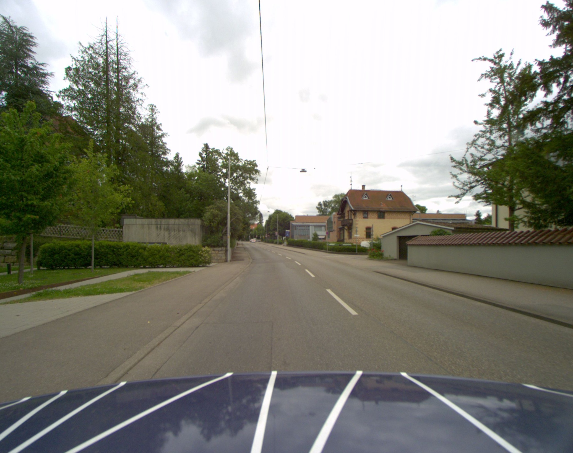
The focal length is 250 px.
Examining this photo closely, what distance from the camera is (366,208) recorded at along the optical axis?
4569 centimetres

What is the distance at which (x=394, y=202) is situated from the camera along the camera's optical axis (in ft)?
158

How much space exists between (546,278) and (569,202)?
2.67 metres

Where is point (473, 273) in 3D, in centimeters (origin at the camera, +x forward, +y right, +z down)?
(1086, 782, 201)

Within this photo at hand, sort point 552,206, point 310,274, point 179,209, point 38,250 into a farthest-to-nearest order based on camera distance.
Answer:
point 179,209, point 38,250, point 310,274, point 552,206

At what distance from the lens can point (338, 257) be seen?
89.9 ft

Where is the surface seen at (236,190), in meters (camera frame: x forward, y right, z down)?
(41.74, -8.32, -5.86)

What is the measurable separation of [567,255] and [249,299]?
9.25 meters

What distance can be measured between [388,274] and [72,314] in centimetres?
1300

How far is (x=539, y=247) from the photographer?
8229mm

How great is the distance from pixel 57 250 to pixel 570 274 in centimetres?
2242

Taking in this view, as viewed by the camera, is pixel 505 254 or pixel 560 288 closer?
pixel 560 288

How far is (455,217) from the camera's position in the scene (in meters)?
65.7

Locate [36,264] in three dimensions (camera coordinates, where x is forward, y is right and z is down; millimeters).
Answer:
(13823, -14595, 2182)

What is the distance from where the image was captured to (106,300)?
6895mm

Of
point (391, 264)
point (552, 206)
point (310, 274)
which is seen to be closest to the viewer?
point (552, 206)

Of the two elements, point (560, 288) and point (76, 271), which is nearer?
point (560, 288)

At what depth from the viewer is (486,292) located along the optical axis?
827cm

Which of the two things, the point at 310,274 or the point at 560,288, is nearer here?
the point at 560,288

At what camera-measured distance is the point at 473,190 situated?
60.6 feet

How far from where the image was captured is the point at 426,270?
14.1 metres

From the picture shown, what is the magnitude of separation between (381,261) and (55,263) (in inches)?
907

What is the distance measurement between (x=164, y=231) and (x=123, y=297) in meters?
12.8
